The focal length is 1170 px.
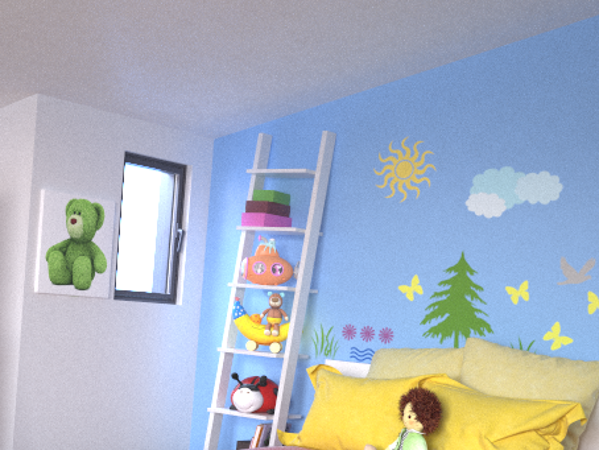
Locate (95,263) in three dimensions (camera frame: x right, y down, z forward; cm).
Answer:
(-92, 17, 523)

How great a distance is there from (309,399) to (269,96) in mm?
1405

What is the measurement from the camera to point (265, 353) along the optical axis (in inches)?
207

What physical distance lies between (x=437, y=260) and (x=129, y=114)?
1539 mm

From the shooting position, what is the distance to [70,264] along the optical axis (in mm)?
5102

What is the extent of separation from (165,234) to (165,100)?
0.76m

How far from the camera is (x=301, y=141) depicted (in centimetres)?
565

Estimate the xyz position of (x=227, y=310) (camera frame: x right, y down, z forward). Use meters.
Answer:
(-0.36, 0.42, 5.80)

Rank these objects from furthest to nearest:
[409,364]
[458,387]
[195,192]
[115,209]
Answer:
[195,192] → [115,209] → [409,364] → [458,387]

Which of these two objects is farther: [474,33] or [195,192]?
[195,192]

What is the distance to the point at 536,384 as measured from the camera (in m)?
4.51

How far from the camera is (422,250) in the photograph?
523 centimetres

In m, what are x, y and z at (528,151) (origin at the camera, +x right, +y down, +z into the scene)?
(0.94, -0.30, 5.01)

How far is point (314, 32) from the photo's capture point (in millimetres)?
4692

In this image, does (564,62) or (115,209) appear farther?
(115,209)

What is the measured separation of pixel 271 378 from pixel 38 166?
1525 millimetres

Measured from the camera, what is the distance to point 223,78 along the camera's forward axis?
5.08 m

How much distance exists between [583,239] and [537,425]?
0.98m

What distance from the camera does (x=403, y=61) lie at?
5.16 m

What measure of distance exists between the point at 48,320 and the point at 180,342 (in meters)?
0.92

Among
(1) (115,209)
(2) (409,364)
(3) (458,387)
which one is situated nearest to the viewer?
(3) (458,387)

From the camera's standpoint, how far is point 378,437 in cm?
446

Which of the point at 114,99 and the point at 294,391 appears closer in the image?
the point at 114,99
